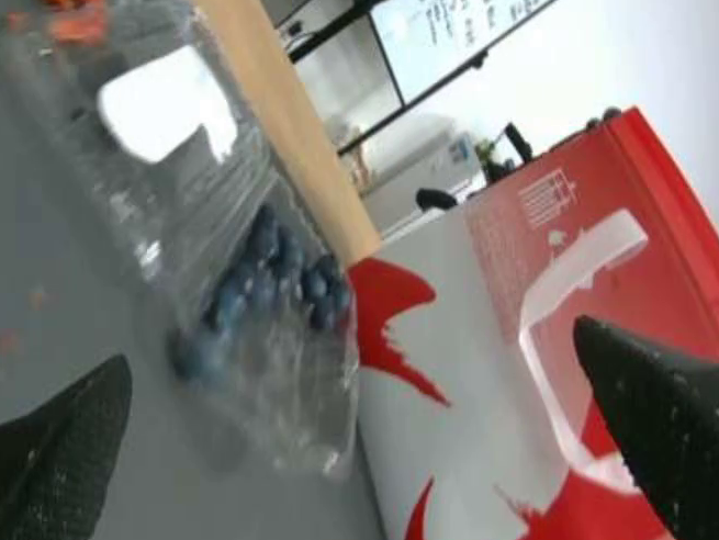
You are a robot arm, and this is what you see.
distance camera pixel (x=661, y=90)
307.0 cm
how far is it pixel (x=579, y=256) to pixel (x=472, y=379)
10.8 cm
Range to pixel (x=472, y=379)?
43.9 cm
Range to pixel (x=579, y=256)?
39.1 cm
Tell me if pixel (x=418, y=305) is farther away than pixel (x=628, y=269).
yes
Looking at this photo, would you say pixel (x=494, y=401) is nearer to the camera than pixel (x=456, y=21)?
yes
